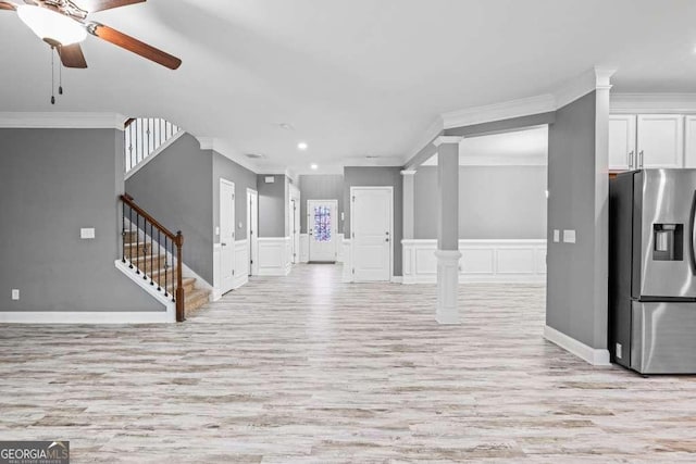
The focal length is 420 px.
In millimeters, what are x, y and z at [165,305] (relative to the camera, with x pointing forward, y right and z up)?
(5398, -2346, -953)

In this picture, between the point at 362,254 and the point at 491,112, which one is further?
the point at 362,254

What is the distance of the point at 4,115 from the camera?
521cm

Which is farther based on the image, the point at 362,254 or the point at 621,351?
the point at 362,254

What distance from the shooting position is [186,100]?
15.3ft

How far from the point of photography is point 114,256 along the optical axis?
5.36m

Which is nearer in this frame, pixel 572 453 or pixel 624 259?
pixel 572 453

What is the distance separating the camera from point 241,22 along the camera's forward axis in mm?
2846

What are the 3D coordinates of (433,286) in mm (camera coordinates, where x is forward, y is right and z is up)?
(8539, 1739, -1108)

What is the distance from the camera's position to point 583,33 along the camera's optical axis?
3.00 m

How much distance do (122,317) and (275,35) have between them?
4.15m

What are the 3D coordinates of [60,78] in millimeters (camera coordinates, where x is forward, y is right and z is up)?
(3900, -2677, 1427)

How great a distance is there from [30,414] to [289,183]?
29.1 feet

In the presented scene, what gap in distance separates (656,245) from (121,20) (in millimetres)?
4446

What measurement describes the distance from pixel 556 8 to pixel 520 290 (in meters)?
6.18

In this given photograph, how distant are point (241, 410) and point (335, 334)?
2054 millimetres

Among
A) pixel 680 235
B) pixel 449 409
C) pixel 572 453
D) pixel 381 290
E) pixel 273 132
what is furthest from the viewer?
pixel 381 290

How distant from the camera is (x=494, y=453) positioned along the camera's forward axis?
2314 mm

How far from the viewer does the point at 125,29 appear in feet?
9.87

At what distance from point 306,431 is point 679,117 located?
4.55 metres

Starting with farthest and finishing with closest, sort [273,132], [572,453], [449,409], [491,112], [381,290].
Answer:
[381,290] → [273,132] → [491,112] → [449,409] → [572,453]

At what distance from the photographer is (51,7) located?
83.1 inches

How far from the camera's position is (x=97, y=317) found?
5340 millimetres
